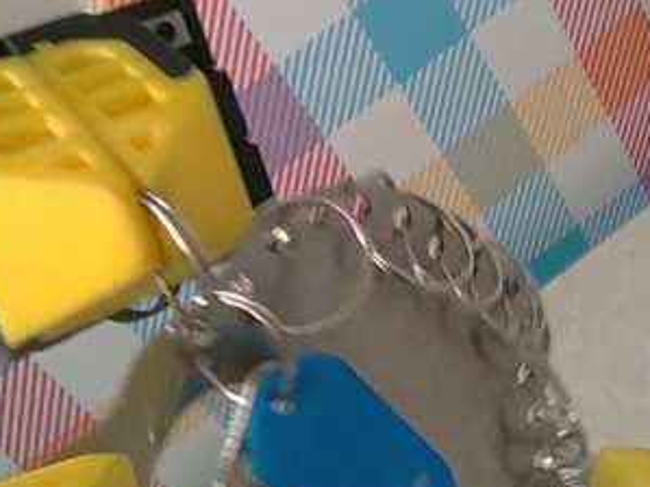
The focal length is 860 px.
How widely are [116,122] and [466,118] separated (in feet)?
2.418

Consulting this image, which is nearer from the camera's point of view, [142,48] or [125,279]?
[125,279]

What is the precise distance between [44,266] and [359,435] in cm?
5.9

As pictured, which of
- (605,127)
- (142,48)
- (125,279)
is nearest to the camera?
(125,279)

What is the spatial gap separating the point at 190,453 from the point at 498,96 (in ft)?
1.600

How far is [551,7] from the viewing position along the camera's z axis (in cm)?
83.2

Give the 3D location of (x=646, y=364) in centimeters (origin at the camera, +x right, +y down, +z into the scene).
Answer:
(27.5, 10.2, 73.1)

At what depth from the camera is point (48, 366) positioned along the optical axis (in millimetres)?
828

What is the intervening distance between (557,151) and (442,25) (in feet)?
0.645

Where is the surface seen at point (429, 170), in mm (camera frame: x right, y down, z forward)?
(106, -74, 863)

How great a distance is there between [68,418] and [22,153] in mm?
765

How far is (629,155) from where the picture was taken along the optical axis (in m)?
0.926

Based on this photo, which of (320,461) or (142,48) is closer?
(320,461)

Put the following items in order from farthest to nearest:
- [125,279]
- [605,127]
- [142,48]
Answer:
[605,127]
[142,48]
[125,279]

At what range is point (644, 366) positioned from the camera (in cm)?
73.0

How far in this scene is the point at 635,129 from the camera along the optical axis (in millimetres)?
917

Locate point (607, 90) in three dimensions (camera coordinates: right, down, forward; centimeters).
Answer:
(29.9, -16.2, 88.6)

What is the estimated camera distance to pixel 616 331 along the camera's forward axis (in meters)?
0.777

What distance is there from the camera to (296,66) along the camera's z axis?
784 millimetres

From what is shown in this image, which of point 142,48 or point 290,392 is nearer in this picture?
point 290,392

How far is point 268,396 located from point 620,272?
74.5 centimetres

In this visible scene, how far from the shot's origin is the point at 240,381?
144 millimetres

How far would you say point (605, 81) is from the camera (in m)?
0.882
